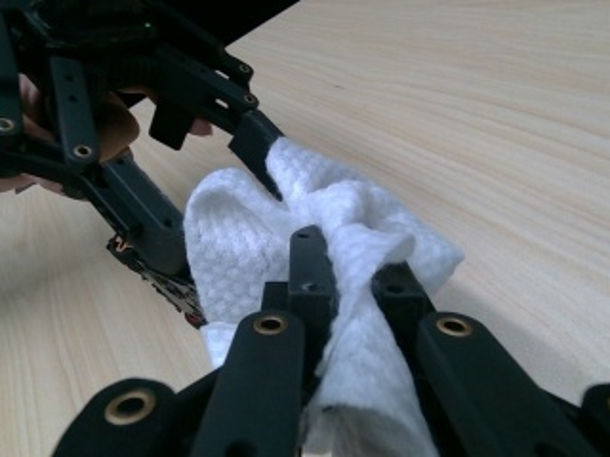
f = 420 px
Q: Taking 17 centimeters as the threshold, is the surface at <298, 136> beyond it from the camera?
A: Yes
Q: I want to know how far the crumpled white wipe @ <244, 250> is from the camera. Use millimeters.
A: Around 120 millimeters
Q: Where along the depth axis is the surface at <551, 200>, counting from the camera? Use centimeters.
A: Around 19.6 centimeters
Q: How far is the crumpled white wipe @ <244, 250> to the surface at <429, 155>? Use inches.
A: Around 6.4 inches
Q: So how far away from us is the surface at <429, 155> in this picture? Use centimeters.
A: Around 24.6 centimeters
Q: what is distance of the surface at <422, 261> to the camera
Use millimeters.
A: Around 112 millimeters
